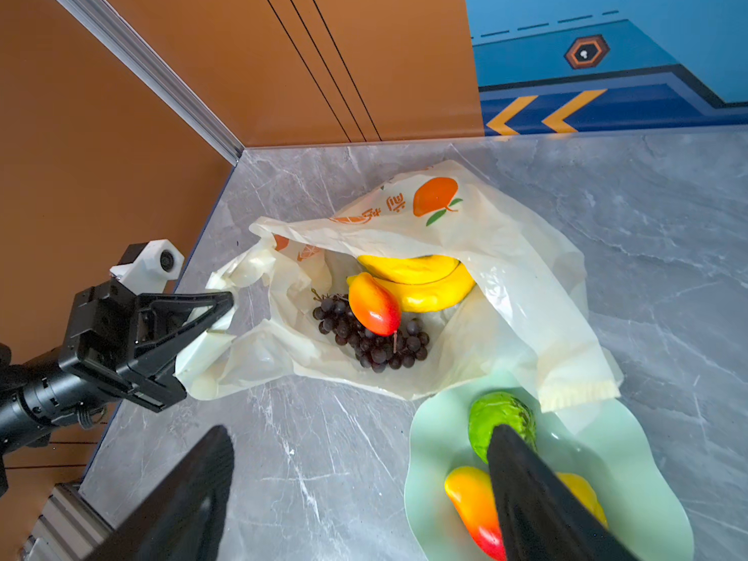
To open up the sideways distance to the bumpy green fruit at (x=495, y=410), should the arm shift left or right as seen by the wrist camera? left
Taking rightward in the camera view as positive, is the sideways position of the bumpy green fruit at (x=495, y=410) minus that of the gripper positive or negative? positive
